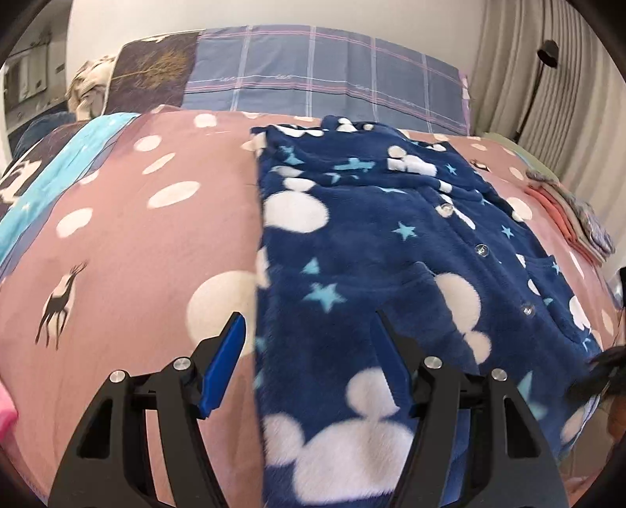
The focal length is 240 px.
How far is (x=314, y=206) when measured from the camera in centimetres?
23.5

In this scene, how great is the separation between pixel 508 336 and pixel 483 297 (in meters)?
0.045

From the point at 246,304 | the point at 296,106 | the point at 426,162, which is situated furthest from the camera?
the point at 296,106

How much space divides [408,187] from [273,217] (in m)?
0.203

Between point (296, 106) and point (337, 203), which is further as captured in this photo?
point (296, 106)

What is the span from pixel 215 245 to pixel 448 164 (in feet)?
1.281

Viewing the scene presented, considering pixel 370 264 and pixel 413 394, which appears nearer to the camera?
pixel 413 394

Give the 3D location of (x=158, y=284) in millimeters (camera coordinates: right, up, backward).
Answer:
(-127, -25, -169)

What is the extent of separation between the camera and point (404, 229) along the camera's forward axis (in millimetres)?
232

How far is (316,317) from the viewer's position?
15.6 cm

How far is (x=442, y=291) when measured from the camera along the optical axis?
18.1 centimetres

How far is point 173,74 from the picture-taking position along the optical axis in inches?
28.82

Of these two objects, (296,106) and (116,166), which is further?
(296,106)

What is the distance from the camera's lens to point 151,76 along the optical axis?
2.298 feet

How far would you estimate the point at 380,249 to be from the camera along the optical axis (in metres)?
0.208

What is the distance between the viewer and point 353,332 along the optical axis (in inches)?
5.88

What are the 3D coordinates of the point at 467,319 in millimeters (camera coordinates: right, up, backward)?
(127, -54, -165)

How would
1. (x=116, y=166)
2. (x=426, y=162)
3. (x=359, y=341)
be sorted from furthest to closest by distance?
1. (x=116, y=166)
2. (x=426, y=162)
3. (x=359, y=341)

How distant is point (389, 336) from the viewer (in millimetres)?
94

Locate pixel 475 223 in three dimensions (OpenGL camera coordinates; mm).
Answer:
(224, 41, -277)

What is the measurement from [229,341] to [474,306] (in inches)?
7.49

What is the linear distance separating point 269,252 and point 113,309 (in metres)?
0.143
